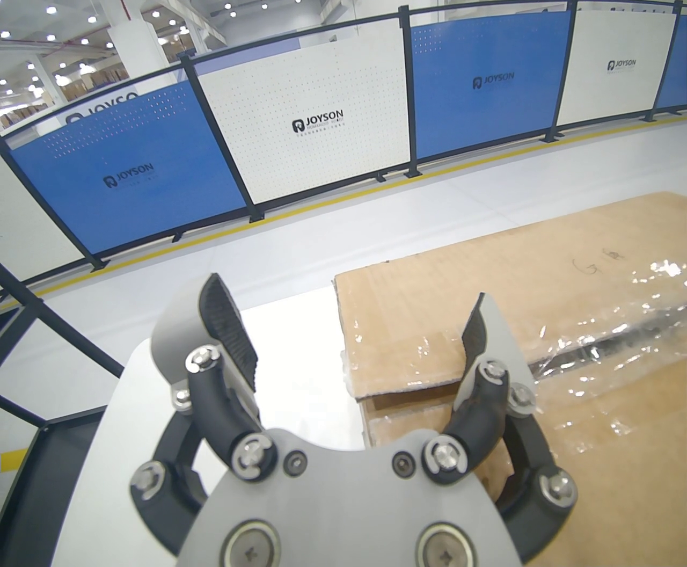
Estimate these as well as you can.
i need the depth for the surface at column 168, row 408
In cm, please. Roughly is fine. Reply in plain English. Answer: Looking through the camera, the surface at column 168, row 408 is about 33cm away.
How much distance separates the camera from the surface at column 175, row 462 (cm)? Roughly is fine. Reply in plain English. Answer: The camera sees the surface at column 175, row 462 at a depth of 7cm.
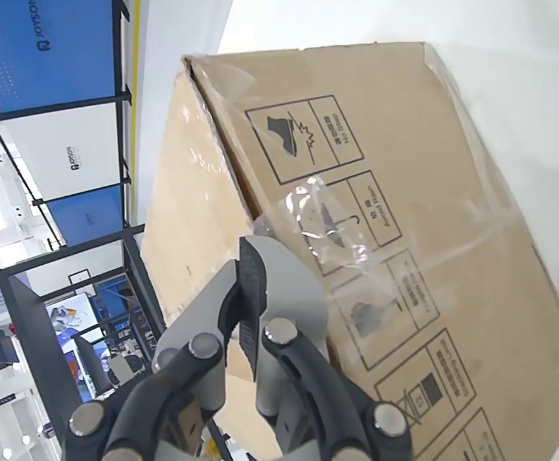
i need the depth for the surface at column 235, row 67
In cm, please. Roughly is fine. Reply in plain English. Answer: Looking through the camera, the surface at column 235, row 67 is about 14cm away.
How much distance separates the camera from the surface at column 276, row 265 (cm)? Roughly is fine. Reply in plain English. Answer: The camera sees the surface at column 276, row 265 at a depth of 10cm.
